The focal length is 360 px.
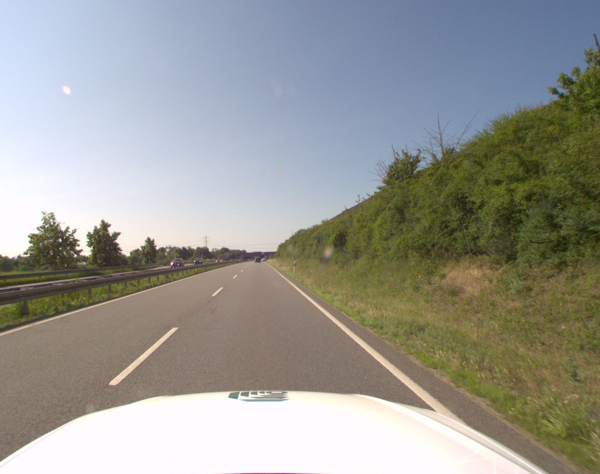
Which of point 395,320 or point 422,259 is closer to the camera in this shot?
point 395,320

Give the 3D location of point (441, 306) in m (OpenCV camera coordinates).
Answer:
(3.78, 1.90, 10.44)

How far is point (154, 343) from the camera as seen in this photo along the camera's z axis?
6037 mm

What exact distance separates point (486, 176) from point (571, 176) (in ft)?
10.8

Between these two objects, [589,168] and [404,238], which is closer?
[589,168]

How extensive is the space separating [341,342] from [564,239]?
240 inches

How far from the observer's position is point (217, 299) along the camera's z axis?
1263 centimetres

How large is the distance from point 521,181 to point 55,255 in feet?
129

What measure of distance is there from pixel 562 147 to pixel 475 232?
2788mm

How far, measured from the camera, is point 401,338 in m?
6.24

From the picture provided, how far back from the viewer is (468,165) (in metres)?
15.0

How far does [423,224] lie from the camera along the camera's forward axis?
16.9 m

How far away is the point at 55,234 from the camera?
3463 cm

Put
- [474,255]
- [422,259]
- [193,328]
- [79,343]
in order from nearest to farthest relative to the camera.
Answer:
1. [79,343]
2. [193,328]
3. [474,255]
4. [422,259]

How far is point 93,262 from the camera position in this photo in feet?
161

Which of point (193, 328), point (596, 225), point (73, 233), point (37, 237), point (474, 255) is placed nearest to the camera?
point (193, 328)

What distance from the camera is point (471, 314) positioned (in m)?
9.10

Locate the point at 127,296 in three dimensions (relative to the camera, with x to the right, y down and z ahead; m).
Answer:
(-7.11, 2.42, 13.90)

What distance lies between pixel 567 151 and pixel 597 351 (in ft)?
19.1

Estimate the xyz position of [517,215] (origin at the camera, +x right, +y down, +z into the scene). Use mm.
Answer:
(5522, -528, 10274)

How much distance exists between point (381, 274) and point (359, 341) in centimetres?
1178

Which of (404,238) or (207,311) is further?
(404,238)

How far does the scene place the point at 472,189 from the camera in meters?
12.6
